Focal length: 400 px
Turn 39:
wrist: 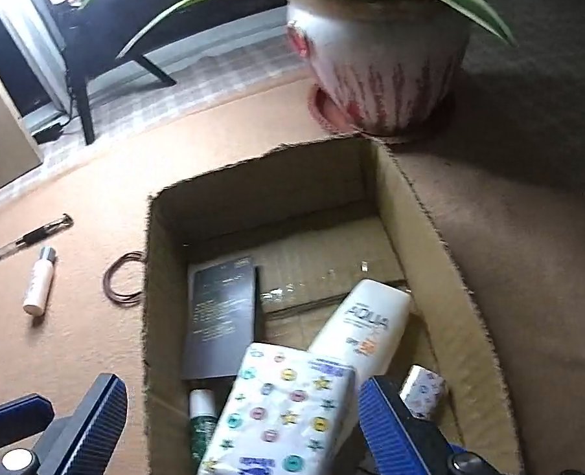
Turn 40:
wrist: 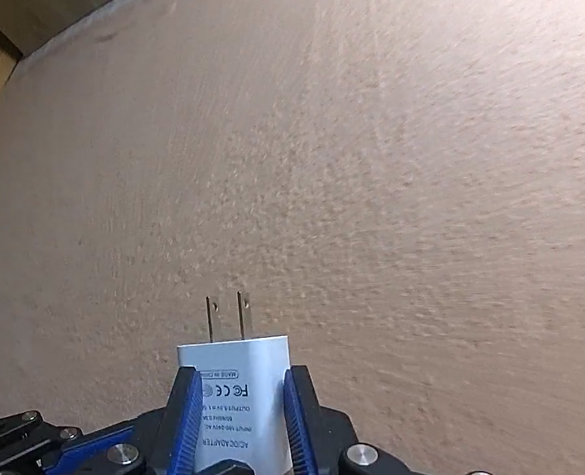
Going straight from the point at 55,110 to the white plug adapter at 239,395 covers 14.2 inches.
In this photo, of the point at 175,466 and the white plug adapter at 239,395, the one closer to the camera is the point at 175,466.
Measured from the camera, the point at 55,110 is 13.3 inches away.
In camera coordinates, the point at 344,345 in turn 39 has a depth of 8.7 inches.
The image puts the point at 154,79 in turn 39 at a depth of 21.7 inches.
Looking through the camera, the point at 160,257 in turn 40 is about 8.1 inches away.
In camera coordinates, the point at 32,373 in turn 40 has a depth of 8.6 inches.
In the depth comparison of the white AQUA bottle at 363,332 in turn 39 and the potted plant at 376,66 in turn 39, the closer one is the white AQUA bottle.
